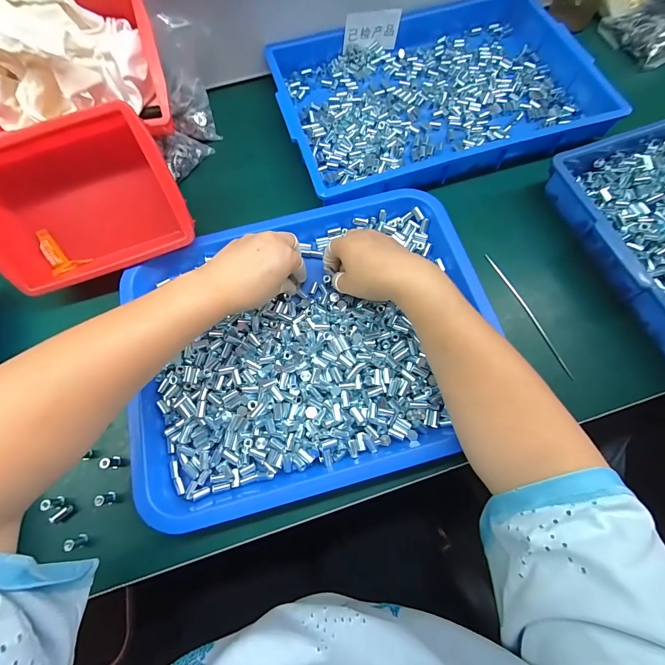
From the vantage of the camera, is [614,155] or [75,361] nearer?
[75,361]

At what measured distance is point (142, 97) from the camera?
37.9 centimetres

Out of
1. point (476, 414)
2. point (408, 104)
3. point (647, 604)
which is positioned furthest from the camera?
point (408, 104)

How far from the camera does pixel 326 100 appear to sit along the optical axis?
486 millimetres

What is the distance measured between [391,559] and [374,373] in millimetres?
332

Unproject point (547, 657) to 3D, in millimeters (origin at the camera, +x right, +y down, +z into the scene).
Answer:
(130, 196, 194)

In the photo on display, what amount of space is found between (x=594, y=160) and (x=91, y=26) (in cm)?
60.0

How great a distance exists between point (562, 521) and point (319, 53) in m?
0.648

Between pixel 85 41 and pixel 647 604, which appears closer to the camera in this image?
pixel 647 604

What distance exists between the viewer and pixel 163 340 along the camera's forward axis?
24.9 centimetres

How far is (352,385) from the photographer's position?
0.330 meters

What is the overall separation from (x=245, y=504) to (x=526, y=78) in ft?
2.228

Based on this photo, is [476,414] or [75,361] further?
[476,414]

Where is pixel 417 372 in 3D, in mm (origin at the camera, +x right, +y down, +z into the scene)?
(88, 41, 335)

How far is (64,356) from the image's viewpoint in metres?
0.208

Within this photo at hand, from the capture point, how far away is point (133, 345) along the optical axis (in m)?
0.232

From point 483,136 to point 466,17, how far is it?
9.76 inches

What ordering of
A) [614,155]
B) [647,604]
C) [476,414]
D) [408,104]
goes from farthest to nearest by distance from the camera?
[408,104] > [614,155] > [476,414] > [647,604]

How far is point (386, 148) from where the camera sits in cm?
44.4

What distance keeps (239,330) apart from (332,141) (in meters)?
0.299

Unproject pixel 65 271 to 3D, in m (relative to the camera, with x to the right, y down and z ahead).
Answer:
(-0.331, -0.075, 0.404)

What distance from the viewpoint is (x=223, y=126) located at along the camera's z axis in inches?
18.97

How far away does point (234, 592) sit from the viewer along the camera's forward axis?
505mm
